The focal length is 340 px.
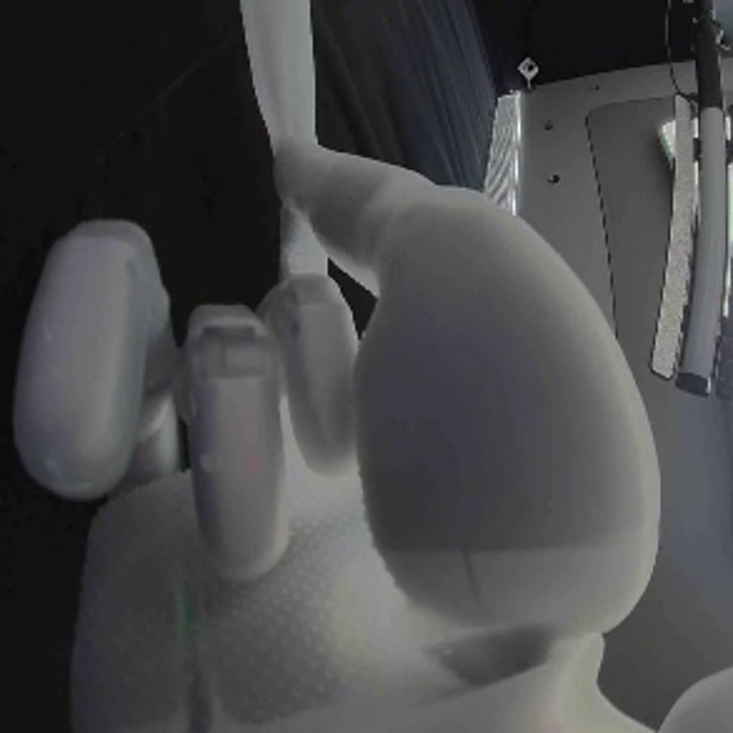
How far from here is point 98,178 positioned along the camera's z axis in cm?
32.9

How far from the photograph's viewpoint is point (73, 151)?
293 mm

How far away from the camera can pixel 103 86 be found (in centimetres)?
30.1

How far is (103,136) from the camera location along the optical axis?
0.32m

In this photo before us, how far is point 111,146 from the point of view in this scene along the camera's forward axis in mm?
333

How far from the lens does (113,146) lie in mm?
336

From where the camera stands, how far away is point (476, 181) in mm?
1744

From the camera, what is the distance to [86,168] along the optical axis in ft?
1.02
